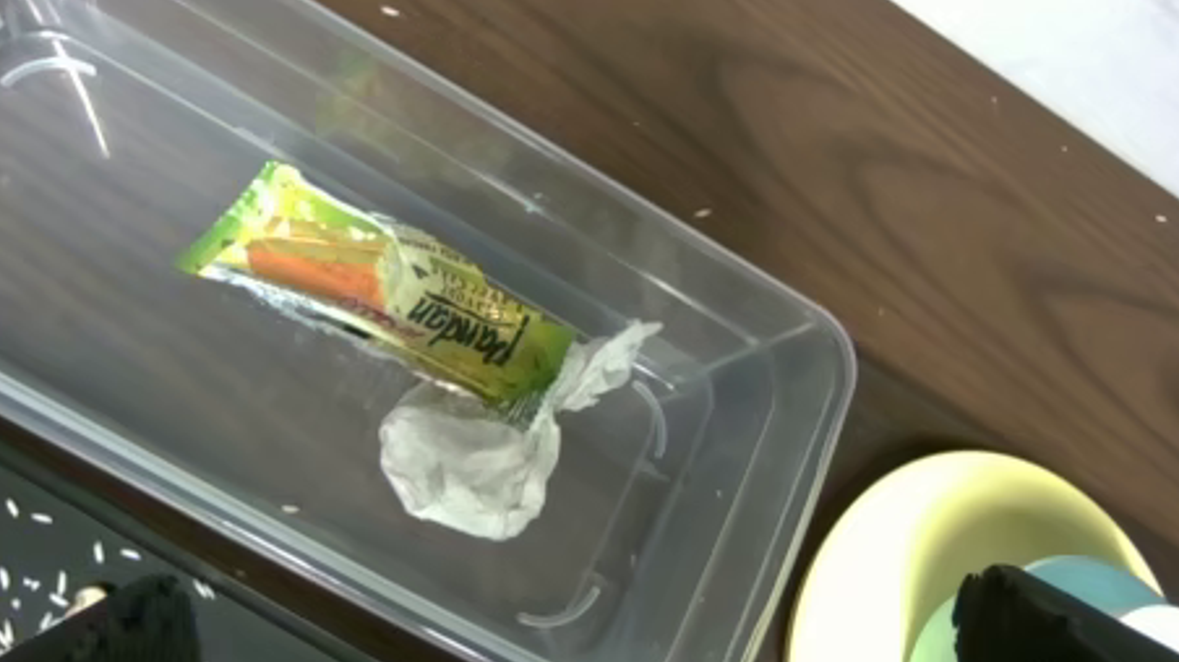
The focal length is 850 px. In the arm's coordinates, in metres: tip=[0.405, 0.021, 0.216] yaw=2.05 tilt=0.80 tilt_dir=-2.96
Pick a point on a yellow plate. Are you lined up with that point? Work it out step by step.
Yellow plate: pixel (963, 512)
Spot straight below the gripper: (416, 595)
Error right in the image ≈ 0.234 m
Error up in the image ≈ 0.032 m
Image right, in the arm's axes = (cos(yaw), sin(yaw)) = (cos(2.05), sin(2.05)) = (-0.461, 0.887)
Image up, in the arm's axes = (-sin(yaw), cos(yaw)) = (-0.887, -0.461)
Move = error right × image right + error up × image up = 0.234 × (-0.461, 0.887) + 0.032 × (-0.887, -0.461) = (-0.136, 0.193) m
Target = tip + move = (0.405, 0.021) + (-0.136, 0.193) = (0.269, 0.214) m
Distance to move = √((-0.136)² + 0.193²) = 0.236 m
Lined up (within 0.02 m)? 0.236 ≥ 0.02, so no
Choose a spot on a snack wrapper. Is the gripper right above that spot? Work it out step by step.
Snack wrapper: pixel (361, 274)
Spot straight below the gripper: (416, 595)
Error right in the image ≈ -0.019 m
Error up in the image ≈ 0.107 m
Image right, in the arm's axes = (cos(yaw), sin(yaw)) = (cos(2.05), sin(2.05)) = (-0.461, 0.887)
Image up, in the arm's axes = (-sin(yaw), cos(yaw)) = (-0.887, -0.461)
Move = error right × image right + error up × image up = -0.019 × (-0.461, 0.887) + 0.107 × (-0.887, -0.461) = (-0.086, -0.066) m
Target = tip + move = (0.405, 0.021) + (-0.086, -0.066) = (0.319, -0.045) m
Distance to move = √((-0.086)² + (-0.066)²) = 0.108 m
Lined up (within 0.02 m)? 0.108 ≥ 0.02, so no
